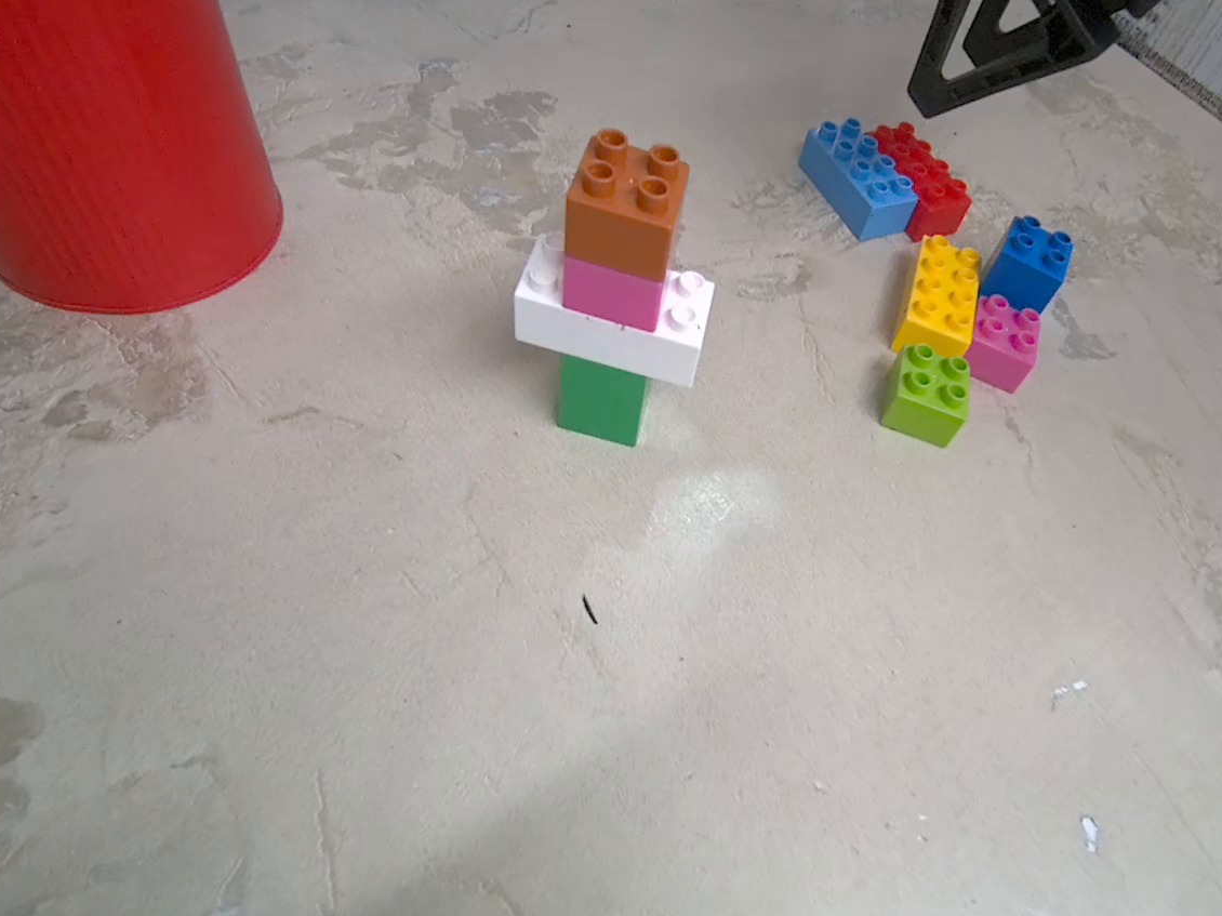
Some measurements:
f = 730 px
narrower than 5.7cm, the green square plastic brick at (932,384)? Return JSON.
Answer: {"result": true}
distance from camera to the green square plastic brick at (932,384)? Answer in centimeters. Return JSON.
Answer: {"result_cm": 32}
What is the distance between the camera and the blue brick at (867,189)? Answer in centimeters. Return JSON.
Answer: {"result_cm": 38}
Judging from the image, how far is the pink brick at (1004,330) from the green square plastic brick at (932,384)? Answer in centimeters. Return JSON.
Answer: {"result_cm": 6}
